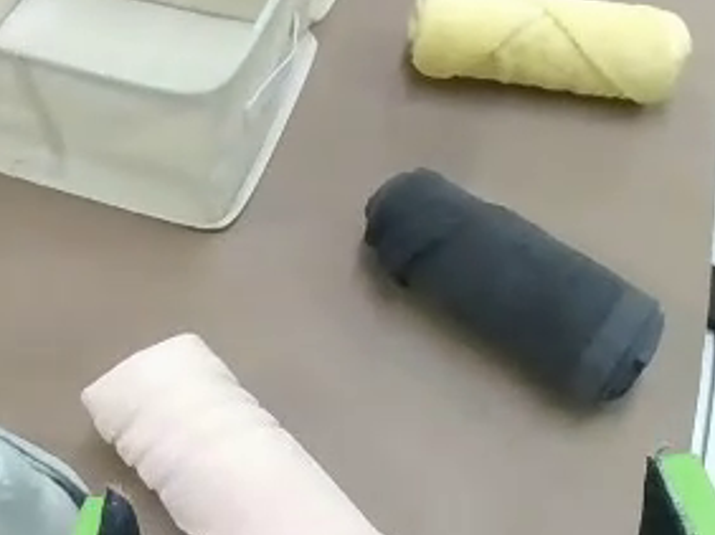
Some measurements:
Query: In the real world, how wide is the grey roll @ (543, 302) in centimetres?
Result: 7.9
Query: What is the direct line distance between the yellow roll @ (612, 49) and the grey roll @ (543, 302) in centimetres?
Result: 25.0
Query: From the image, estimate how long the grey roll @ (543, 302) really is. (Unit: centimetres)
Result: 20.9
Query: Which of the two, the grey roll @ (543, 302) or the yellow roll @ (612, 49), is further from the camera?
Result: yellow roll
